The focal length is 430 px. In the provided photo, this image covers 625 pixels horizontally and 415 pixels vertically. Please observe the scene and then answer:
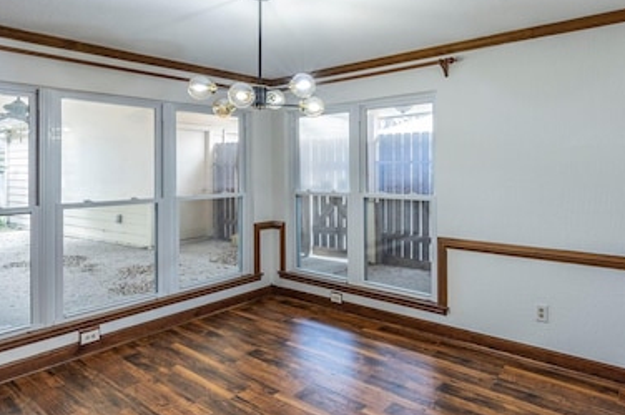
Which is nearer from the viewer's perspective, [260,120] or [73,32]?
[73,32]

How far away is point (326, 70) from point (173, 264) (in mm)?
2455

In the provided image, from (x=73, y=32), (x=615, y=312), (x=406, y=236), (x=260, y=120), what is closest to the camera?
(x=615, y=312)

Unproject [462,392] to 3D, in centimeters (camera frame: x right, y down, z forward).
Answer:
(100, 119, 284)

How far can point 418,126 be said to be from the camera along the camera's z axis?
3911 mm

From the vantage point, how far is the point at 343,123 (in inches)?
178

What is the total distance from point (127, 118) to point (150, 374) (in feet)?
7.21

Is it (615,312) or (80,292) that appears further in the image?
(80,292)

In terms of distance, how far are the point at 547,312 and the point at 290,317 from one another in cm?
235

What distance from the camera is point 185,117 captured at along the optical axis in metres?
4.49

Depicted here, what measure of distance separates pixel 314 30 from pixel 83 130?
2.13 meters

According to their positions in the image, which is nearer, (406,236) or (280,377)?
(280,377)

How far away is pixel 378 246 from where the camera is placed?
14.5 feet

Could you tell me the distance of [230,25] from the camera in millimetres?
3116

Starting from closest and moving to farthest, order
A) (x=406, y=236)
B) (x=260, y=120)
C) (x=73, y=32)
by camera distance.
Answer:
1. (x=73, y=32)
2. (x=406, y=236)
3. (x=260, y=120)

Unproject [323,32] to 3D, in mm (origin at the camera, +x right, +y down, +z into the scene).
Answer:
(98, -1363, 3244)

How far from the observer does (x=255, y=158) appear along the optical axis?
5059 millimetres

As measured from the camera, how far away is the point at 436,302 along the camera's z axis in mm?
3776

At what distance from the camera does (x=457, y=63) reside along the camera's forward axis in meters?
3.45

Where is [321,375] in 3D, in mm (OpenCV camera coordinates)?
(90, 1178, 3191)

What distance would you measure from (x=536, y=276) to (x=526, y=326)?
397 mm

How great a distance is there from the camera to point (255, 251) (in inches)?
202

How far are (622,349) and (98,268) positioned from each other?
414 centimetres
